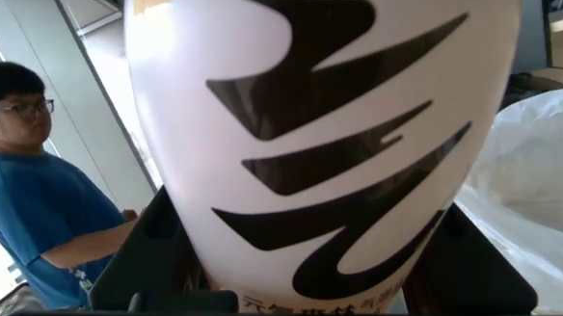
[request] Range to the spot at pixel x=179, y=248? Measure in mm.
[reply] 80
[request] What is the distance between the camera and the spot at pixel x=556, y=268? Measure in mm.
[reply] 294
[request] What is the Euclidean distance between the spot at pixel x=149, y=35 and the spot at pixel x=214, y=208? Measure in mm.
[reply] 36
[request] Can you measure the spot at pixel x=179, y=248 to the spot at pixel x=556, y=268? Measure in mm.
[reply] 357
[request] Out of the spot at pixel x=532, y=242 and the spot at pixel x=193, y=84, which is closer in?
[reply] spot at pixel x=193, y=84
